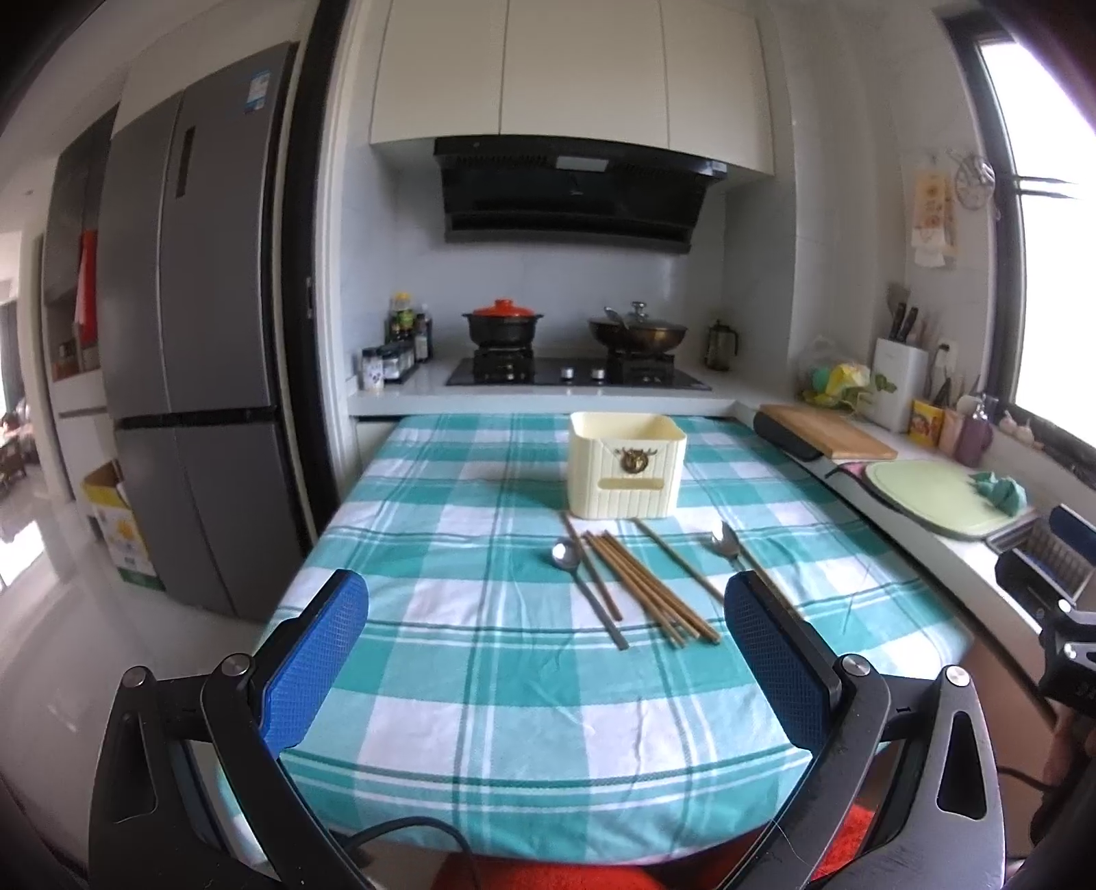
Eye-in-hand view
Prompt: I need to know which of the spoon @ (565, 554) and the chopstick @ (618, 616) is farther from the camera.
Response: The spoon

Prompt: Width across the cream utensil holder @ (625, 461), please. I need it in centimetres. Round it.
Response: 16cm

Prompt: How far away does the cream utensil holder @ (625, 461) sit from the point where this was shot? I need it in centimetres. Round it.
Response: 57cm

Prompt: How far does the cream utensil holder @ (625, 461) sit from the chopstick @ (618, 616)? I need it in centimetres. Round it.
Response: 22cm

